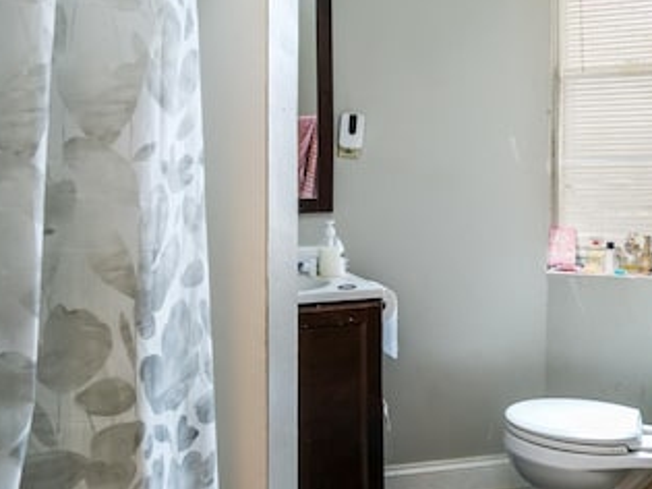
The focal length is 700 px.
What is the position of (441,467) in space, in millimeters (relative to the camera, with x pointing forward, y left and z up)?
(2692, -441, -828)

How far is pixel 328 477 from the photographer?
2.13m

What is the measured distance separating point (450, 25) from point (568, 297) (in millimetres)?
1126

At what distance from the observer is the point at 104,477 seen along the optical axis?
2.28 ft

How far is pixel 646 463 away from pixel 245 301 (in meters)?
1.63

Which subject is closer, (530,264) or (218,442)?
(218,442)

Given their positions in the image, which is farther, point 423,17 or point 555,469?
point 423,17

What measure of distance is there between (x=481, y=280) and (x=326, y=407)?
2.86 ft

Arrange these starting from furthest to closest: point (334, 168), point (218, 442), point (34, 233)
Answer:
point (334, 168) → point (218, 442) → point (34, 233)

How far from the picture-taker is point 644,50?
2.53 metres

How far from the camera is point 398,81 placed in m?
2.57

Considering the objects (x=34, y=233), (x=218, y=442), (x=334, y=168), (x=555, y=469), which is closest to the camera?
(x=34, y=233)

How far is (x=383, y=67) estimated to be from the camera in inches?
101

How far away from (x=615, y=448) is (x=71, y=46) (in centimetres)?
193

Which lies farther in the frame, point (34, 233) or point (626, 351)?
point (626, 351)

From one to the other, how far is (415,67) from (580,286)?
1039 millimetres

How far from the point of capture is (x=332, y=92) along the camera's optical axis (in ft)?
8.21

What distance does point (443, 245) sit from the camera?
8.68ft

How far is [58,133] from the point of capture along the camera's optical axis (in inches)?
26.6

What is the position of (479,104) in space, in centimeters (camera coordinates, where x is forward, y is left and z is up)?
(262, -59, 54)

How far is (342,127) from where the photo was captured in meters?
2.53

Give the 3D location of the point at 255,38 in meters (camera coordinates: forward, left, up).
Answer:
(0.92, 0.09, 0.27)

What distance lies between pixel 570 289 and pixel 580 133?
1.98 ft
